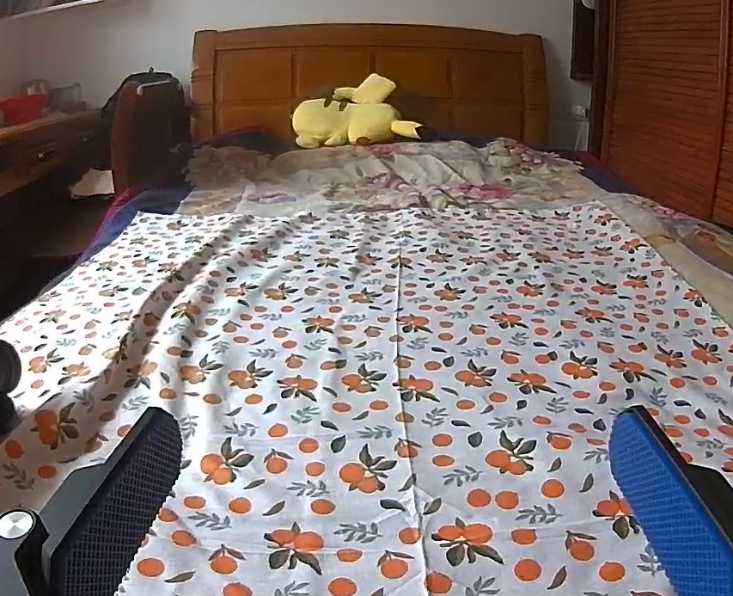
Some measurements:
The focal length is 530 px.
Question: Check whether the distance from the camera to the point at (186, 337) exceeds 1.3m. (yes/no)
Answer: No

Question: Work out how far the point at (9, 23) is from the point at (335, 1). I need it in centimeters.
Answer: 150.7

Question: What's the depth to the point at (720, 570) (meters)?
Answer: 0.061

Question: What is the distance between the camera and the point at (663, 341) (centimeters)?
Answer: 68.7

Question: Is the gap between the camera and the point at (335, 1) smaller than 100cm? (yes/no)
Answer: No

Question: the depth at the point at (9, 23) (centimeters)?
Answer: 172.5

